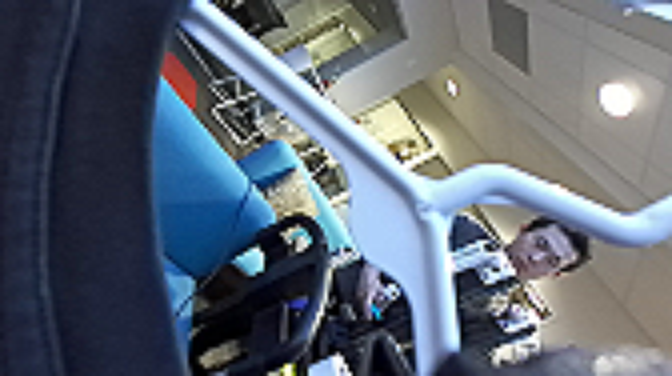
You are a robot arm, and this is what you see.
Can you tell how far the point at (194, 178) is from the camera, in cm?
Roughly 94.3 centimeters.
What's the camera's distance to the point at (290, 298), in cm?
Its depth is about 88.0 centimeters.
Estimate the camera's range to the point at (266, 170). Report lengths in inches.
It's 72.5 inches away.
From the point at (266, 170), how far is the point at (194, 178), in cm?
Approximately 90.3 centimeters.
